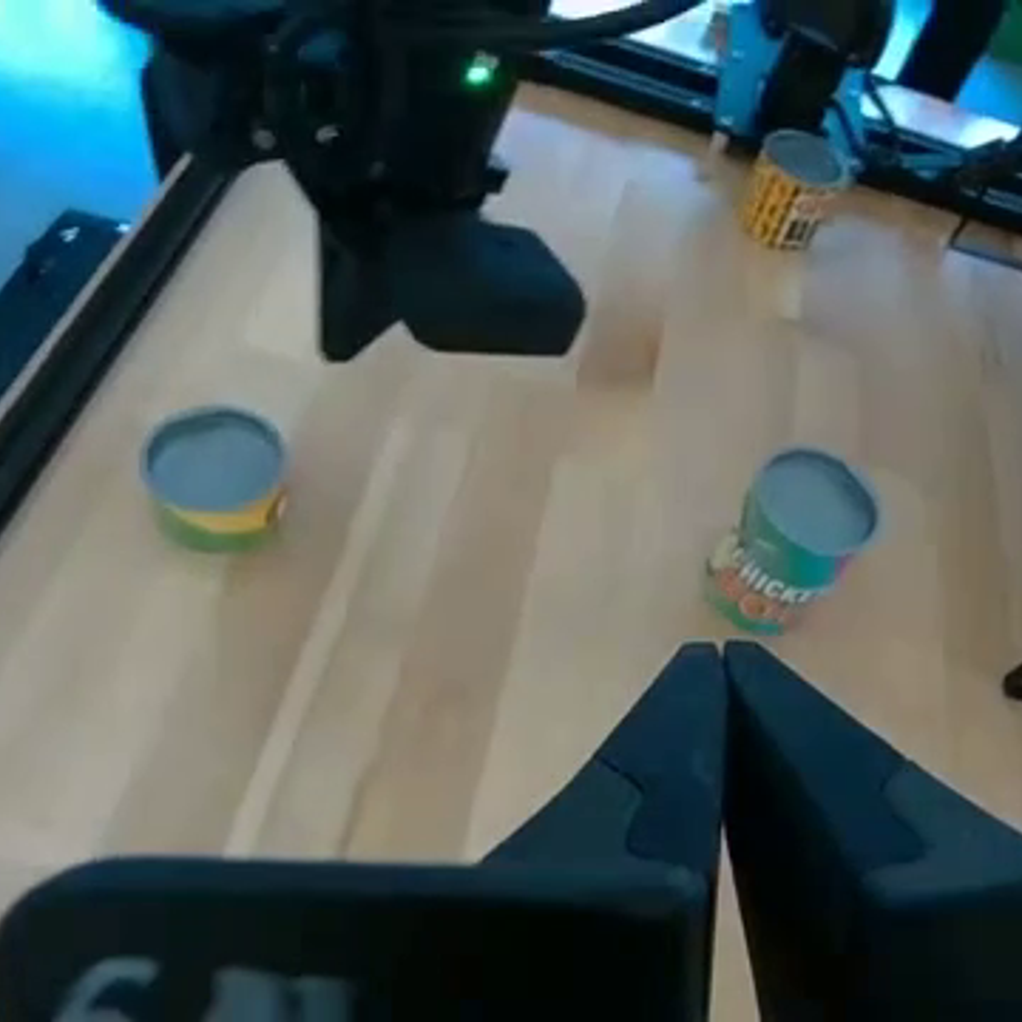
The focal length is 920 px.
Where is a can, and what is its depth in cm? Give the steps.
Position in the image: (804, 529)
Endpoints: (724, 615), (847, 466)
Span in pixels = √((847 - 724)² + (615 - 466)²) = 193 px
Real span ≈ 10.0 cm
Depth = focal length · real span / span in pixels = 920 · 10.0 / 193 = 47.7 cm
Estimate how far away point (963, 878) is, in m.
0.056
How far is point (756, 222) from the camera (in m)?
0.683
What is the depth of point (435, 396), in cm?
52.9
